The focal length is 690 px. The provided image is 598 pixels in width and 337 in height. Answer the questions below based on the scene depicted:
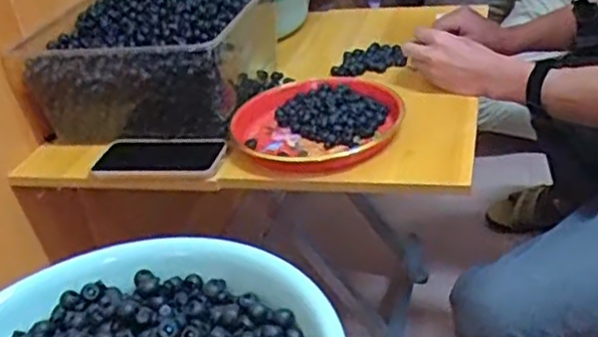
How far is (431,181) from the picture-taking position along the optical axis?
2.541 feet

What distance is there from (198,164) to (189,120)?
6.1cm

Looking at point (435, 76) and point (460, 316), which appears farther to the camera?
point (435, 76)

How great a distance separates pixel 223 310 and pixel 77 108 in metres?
0.501

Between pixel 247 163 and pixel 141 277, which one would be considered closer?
pixel 141 277

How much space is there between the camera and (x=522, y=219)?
150.4 cm

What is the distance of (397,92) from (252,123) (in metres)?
0.204

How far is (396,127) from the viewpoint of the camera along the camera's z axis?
2.800 ft

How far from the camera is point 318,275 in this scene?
44.91 inches

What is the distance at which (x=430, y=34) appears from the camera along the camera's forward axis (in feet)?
2.998

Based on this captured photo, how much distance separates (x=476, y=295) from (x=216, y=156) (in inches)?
14.76

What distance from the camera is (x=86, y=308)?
545 mm

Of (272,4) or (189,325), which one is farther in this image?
(272,4)

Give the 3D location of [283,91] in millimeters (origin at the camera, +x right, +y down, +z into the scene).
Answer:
(-21, -108, 959)

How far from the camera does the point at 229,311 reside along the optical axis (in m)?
0.504

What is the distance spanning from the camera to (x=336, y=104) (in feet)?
2.960

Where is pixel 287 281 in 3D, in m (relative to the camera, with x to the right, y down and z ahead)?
(-0.008, 0.084, 0.516)

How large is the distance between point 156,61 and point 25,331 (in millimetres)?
398

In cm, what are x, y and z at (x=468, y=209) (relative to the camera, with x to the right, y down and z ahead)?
(37.9, 9.2, 152.1)

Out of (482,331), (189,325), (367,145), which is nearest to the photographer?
(189,325)

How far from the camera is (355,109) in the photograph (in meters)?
0.895

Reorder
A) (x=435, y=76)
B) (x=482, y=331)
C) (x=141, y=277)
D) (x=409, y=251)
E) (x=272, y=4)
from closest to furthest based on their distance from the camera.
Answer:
(x=141, y=277), (x=482, y=331), (x=435, y=76), (x=272, y=4), (x=409, y=251)

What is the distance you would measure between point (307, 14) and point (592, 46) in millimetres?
459
